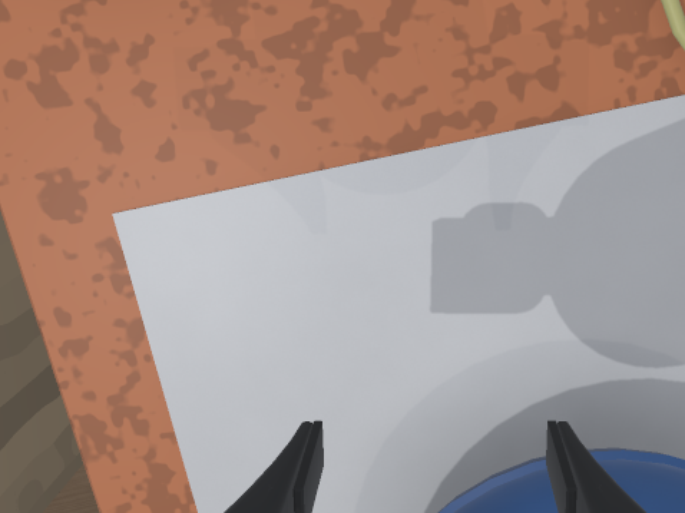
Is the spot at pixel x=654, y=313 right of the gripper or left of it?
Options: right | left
right
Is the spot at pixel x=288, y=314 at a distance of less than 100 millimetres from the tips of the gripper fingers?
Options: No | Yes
Yes
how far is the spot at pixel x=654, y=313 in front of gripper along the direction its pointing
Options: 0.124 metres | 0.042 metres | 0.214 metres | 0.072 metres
0.072 metres
